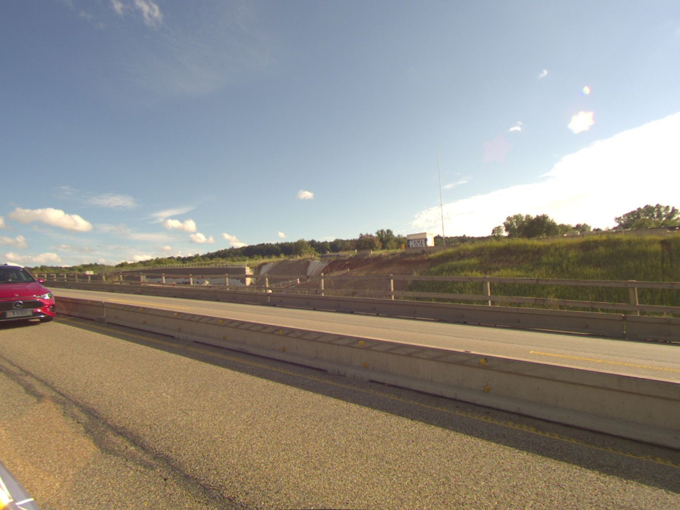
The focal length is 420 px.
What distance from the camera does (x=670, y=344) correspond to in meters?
8.63

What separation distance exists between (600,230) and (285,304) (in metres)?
47.2

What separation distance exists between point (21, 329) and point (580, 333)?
41.8ft

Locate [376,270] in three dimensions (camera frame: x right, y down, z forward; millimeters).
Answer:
(5372, 2185, 63528)

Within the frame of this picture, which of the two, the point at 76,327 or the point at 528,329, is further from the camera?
the point at 528,329

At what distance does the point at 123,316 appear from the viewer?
378 inches

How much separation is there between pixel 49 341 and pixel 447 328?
8.47m

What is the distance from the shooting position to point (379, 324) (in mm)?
10660

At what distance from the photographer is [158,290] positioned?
23180mm

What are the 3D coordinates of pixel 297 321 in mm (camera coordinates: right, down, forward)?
(-1085, 1669, 10863)

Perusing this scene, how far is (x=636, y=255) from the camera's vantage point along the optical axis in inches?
1558

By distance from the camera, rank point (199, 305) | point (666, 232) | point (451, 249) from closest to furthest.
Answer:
point (199, 305) → point (666, 232) → point (451, 249)

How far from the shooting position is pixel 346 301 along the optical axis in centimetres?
1450

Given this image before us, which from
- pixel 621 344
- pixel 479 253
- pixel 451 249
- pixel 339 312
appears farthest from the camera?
pixel 451 249

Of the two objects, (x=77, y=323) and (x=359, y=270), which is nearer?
(x=77, y=323)

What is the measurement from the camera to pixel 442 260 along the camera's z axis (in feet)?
182

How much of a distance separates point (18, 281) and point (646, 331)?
15721 mm

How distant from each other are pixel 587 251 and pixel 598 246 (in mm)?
1093

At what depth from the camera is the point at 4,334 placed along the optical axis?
8838 millimetres

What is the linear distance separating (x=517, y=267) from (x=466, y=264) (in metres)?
6.09

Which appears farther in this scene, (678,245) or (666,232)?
(666,232)

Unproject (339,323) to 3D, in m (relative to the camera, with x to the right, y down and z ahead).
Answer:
(-0.02, 1.69, 10.74)

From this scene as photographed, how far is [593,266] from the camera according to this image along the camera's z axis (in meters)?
40.7
